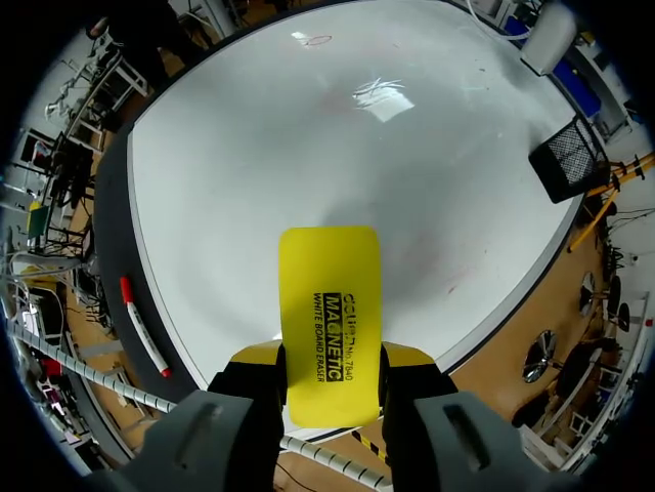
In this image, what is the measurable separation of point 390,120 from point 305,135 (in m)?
0.09

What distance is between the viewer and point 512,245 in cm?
16.3

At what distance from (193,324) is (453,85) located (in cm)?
41.8

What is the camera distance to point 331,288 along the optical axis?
0.303 ft

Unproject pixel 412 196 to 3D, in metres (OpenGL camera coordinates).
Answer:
(0.070, 0.048, -0.176)

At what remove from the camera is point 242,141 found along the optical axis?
19.8 cm

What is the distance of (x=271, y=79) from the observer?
20.5 cm

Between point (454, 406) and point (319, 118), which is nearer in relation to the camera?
point (454, 406)

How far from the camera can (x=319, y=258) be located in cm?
9.5

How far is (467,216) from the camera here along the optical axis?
0.559ft

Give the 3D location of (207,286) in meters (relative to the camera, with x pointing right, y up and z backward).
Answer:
(-0.124, -0.035, -0.185)

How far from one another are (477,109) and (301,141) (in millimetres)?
221

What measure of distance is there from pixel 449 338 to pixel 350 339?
0.13 m

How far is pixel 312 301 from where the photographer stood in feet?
0.30

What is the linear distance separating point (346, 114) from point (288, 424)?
32.4cm

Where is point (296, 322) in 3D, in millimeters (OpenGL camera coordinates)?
(-16, -31, -90)

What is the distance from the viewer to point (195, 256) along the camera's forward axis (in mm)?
189

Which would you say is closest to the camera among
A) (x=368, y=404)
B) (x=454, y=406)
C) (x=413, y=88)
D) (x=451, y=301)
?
(x=454, y=406)

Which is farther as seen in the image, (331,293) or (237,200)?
(237,200)

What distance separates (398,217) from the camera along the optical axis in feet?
0.58

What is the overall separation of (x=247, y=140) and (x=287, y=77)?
0.350 feet

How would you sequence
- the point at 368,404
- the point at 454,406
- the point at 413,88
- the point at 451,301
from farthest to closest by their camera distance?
1. the point at 413,88
2. the point at 451,301
3. the point at 368,404
4. the point at 454,406

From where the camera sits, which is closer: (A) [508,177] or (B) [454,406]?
(B) [454,406]
